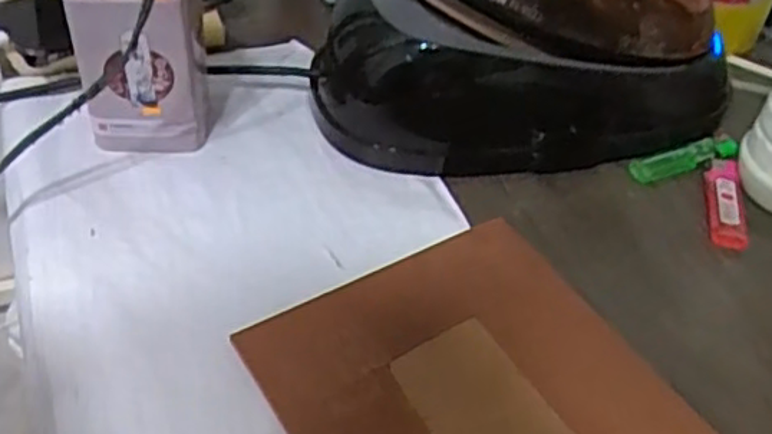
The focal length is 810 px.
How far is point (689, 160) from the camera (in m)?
0.56
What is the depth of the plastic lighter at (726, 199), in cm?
54.0
